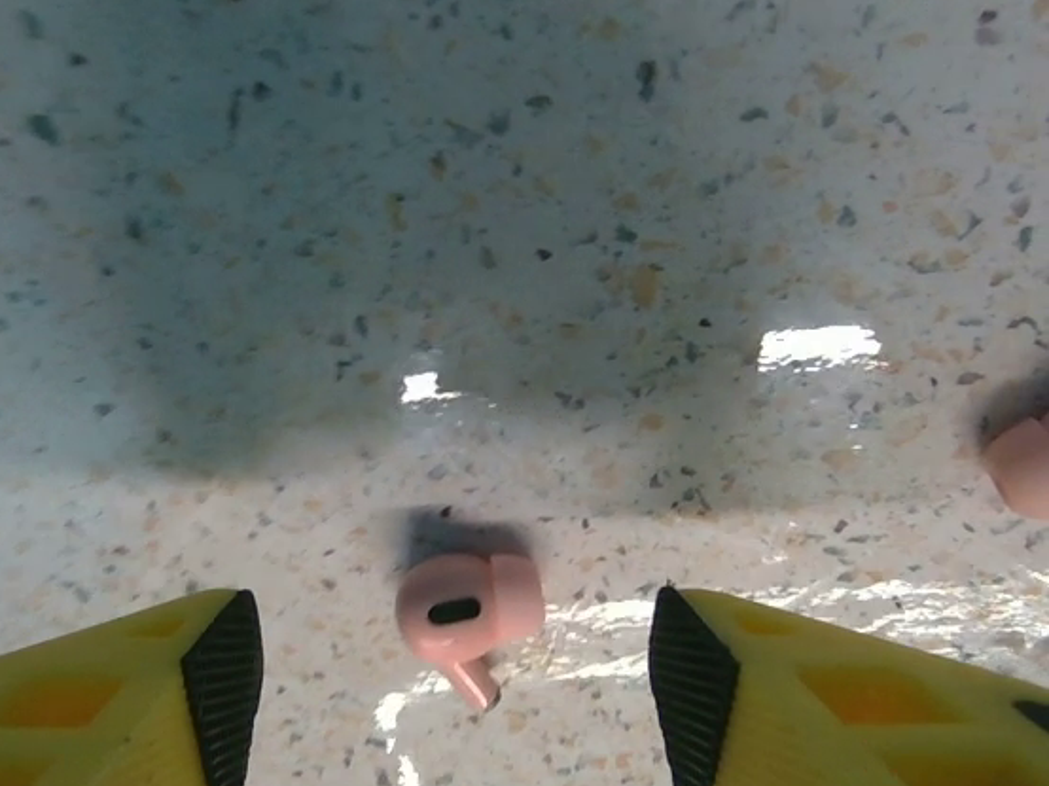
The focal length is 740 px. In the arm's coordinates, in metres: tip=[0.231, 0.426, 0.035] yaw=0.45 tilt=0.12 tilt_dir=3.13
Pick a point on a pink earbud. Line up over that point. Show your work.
Pink earbud: at (468, 607)
Spot straight below the gripper: (465, 567)
Gap right in the picture ~ 0.000 m
Gap up in the picture ~ -0.004 m
Picture right, in the arm's axes = (cos(yaw), sin(yaw)) = (cos(0.45), sin(0.45)) = (0.900, 0.435)
Picture up, in the arm's axes = (-sin(yaw), cos(yaw)) = (-0.435, 0.900)
Move = gap right * picture right + gap up * picture up = 0.000 * (0.900, 0.435) + (-0.004) * (-0.435, 0.900) = (0.002, -0.004) m
New position = tip + move = (0.231, 0.426) + (0.002, -0.004) = (0.233, 0.422) m
Length of the move = sqrt(0.002**2 + (-0.004)**2) = 0.004 m
Lined up before the move (within 0.02 m)? 0.004 < 0.02, so yes
